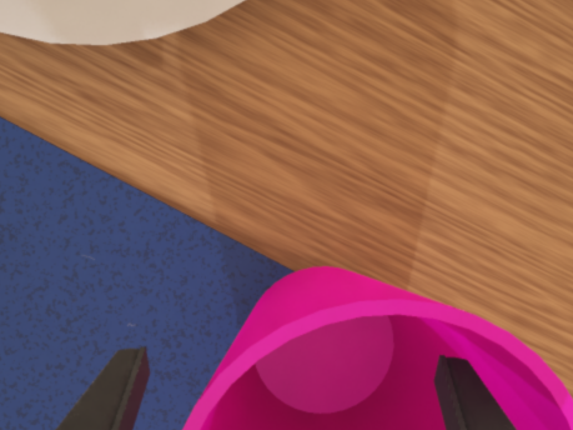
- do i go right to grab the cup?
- yes
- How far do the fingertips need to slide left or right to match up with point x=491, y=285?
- right by 0.079m
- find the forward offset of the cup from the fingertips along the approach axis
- about 0.061m
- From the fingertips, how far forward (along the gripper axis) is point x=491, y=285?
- about 0.088m
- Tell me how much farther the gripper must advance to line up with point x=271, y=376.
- about 0.060m
